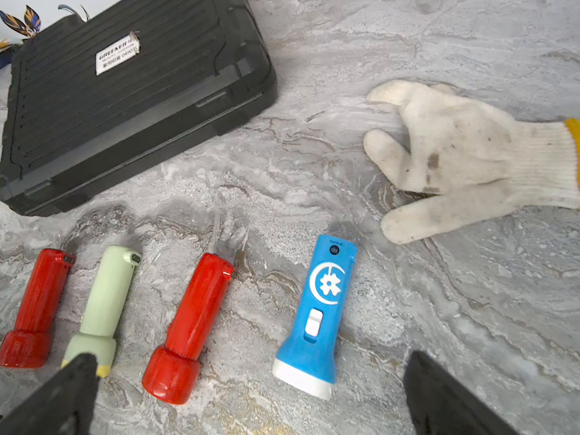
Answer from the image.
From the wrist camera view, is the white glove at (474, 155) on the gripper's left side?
no
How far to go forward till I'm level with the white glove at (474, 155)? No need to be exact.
19 cm
